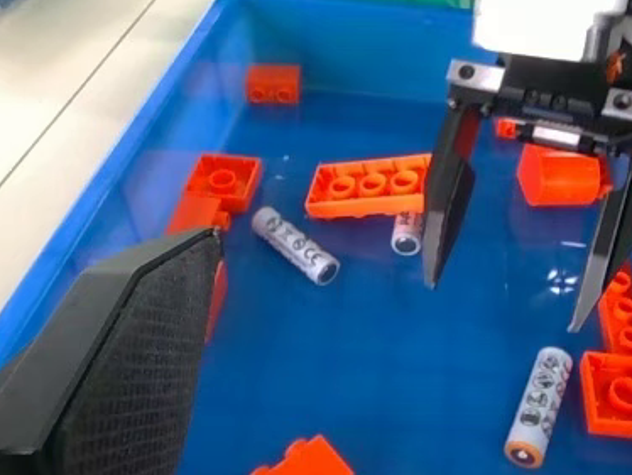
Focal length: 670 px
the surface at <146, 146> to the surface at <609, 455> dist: 8 inches
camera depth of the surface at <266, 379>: 10 inches
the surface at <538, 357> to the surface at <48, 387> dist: 9 inches
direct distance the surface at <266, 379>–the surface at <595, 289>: 5 inches
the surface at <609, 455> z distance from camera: 9 inches
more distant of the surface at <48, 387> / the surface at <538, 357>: The surface at <538, 357>
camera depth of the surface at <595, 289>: 10 inches
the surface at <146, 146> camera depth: 11 inches
